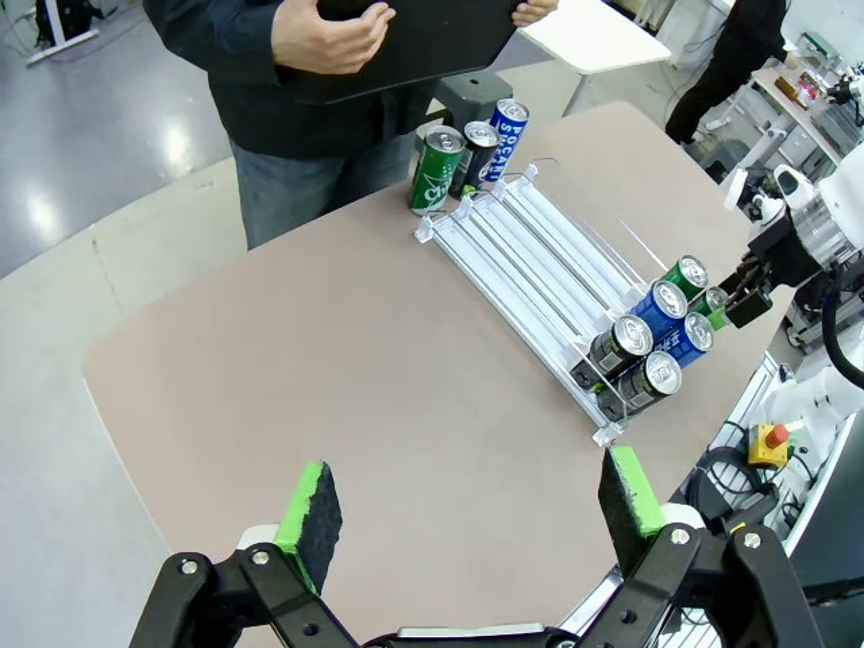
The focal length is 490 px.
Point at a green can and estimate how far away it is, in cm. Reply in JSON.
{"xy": [446, 142], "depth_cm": 59.2}
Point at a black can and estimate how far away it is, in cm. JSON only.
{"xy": [628, 340], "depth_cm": 51.8}
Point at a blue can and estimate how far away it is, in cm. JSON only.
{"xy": [510, 114], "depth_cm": 64.5}
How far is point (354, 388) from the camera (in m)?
0.555
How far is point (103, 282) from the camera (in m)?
1.418
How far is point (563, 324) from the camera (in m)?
0.654
